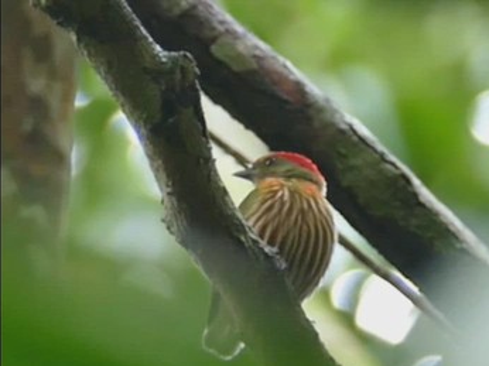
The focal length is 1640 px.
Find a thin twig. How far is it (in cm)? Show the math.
Pixel: (359, 255)
Endpoints: (209, 133), (458, 334)
Span in pixels = √((458 - 209)² + (334 - 133)²) = 320 px
Real span ≈ 13.5 cm
Depth = focal length · real span / span in pixels = 1640 · 13.5 / 320 = 69.2 cm
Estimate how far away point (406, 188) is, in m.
0.721
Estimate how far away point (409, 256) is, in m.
0.716
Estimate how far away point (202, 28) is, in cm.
68.3
